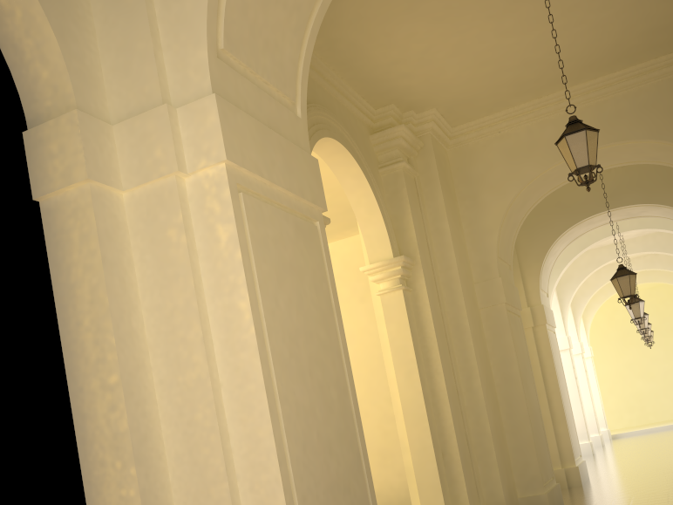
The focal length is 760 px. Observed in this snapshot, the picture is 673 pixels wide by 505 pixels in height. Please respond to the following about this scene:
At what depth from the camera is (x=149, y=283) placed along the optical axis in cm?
479

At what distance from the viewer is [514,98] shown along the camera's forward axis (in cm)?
1242

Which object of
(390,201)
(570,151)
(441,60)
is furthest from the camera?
(390,201)

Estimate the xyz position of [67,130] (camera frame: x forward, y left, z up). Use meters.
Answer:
(4.76, 1.60, 0.71)

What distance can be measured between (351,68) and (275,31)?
15.9 ft

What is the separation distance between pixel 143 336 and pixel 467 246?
886 cm

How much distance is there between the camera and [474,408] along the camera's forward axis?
1138 cm

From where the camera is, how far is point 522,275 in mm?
16907

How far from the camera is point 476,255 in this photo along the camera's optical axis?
12.8 m

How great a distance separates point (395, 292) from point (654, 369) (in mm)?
28941

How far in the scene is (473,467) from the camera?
11033 mm

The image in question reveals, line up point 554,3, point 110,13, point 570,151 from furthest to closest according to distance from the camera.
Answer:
point 554,3 → point 570,151 → point 110,13

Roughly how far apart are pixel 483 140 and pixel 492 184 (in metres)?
0.76

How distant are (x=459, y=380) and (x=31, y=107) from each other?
8.06 m

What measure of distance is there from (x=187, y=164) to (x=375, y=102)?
23.4ft

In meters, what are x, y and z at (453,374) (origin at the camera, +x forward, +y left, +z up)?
(11.40, -1.78, -1.83)

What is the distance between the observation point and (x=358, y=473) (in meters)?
5.35

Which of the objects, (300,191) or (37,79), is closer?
(37,79)

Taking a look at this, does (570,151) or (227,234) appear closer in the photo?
(227,234)

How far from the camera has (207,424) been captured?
447 cm

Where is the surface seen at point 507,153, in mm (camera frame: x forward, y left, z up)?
(12875, -2810, 1586)

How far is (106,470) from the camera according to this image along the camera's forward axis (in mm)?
4352

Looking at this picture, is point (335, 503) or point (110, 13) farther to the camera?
point (110, 13)
